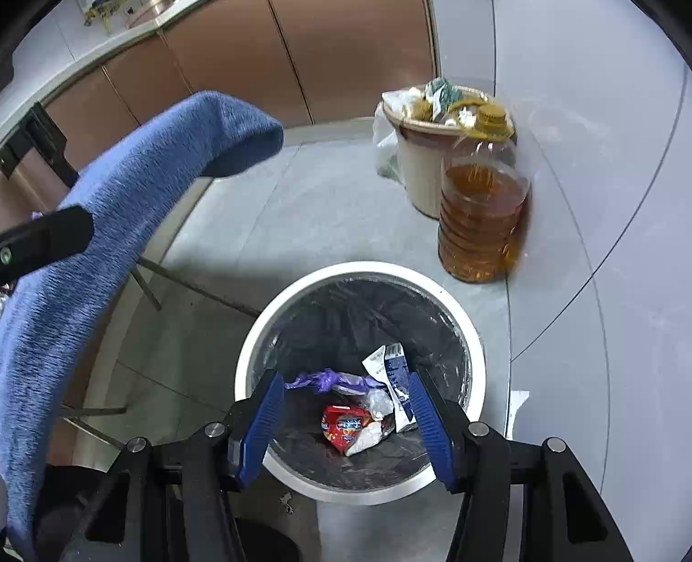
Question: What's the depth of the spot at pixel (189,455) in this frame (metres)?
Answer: roughly 0.057 metres

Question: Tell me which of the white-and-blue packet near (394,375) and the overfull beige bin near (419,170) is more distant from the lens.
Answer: the overfull beige bin

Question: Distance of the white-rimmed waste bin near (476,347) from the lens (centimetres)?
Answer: roughly 23.0 centimetres

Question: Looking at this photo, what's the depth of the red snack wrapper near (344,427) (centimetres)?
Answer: roughly 35.8 centimetres

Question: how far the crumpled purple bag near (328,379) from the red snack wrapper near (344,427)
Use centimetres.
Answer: roughly 7.5 centimetres

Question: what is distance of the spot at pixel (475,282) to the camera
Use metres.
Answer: roughly 0.554 metres

